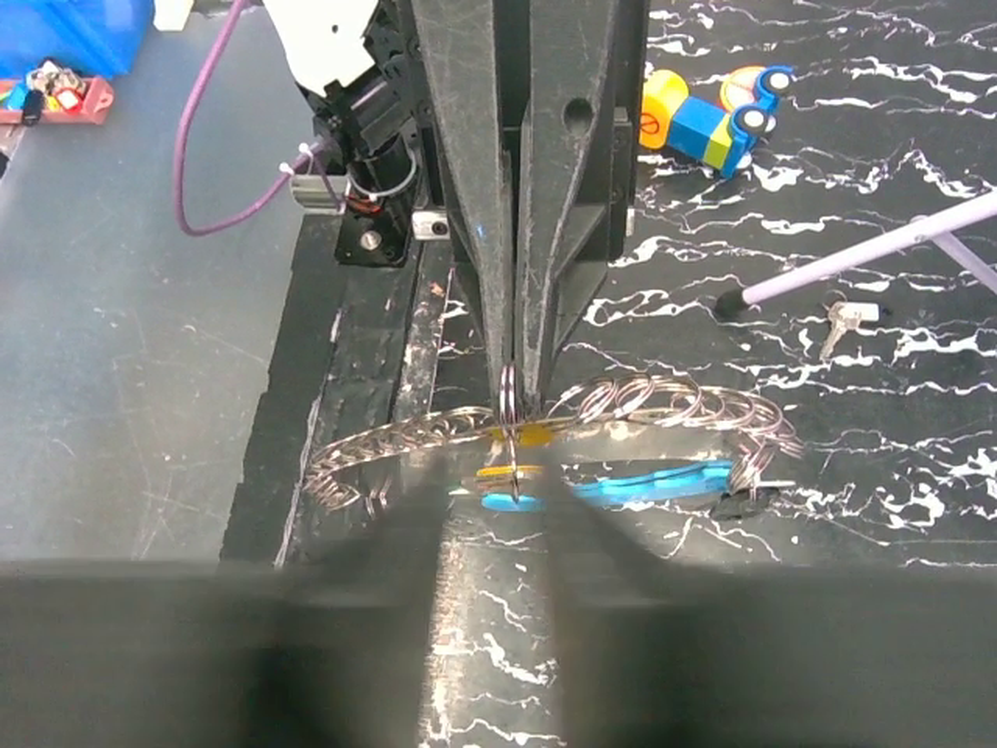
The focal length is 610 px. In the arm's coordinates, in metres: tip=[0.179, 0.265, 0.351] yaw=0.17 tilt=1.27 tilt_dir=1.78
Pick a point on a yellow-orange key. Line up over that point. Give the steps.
Yellow-orange key: pixel (533, 432)
Where the gripper would land: (543, 581)
Offset right in the image ≈ 0.009 m
Offset up in the image ≈ 0.011 m
Image right, in the arm's axes = (cos(yaw), sin(yaw)) = (cos(0.17), sin(0.17)) = (0.986, 0.169)
Image up, in the arm's axes = (-sin(yaw), cos(yaw)) = (-0.169, 0.986)
Move = offset right * image right + offset up * image up = 0.009 * (0.986, 0.169) + 0.011 * (-0.169, 0.986) = (0.007, 0.012) m
Target = tip + move = (0.179, 0.265) + (0.007, 0.012) = (0.186, 0.277) m
Length of the move = sqrt(0.007^2 + 0.012^2) = 0.014 m
Lined up before moving (within 0.02 m)? 0.014 < 0.02, so yes
